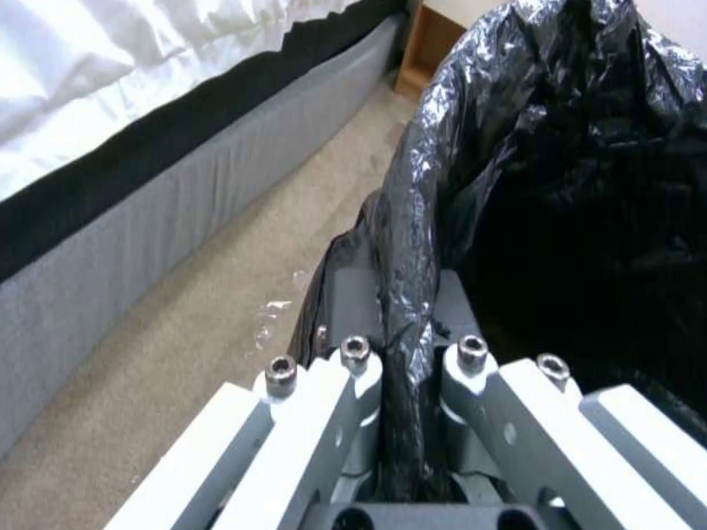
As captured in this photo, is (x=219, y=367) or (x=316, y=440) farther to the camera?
(x=219, y=367)

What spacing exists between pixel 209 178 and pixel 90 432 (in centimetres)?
33.8

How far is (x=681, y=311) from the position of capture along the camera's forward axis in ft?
0.588

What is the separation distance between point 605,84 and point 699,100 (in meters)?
0.035

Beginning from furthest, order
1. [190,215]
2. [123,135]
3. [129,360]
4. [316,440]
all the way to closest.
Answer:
[190,215] → [129,360] → [123,135] → [316,440]

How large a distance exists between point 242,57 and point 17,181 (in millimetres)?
309

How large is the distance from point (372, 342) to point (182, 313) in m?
0.616

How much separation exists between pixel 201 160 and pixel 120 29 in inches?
10.60

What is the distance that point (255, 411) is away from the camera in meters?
0.081

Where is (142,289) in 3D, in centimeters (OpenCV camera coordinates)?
(-34.2, 3.0, 60.1)

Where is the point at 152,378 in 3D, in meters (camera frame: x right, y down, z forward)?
(-0.301, 0.128, 0.557)

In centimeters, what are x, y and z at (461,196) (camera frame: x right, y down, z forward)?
(4.4, -2.1, 15.2)

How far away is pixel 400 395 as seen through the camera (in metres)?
0.097

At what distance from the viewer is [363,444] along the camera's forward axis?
0.314 feet

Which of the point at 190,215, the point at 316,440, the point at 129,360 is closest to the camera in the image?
the point at 316,440

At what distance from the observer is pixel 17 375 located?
0.415 metres

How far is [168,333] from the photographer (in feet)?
2.001

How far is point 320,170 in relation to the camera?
3.366 ft

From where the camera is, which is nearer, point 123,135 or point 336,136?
point 123,135

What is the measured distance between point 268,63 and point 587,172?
24.95 inches

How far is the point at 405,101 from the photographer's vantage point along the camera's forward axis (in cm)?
150.7

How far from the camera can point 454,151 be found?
136 millimetres

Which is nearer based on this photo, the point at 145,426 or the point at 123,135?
the point at 123,135
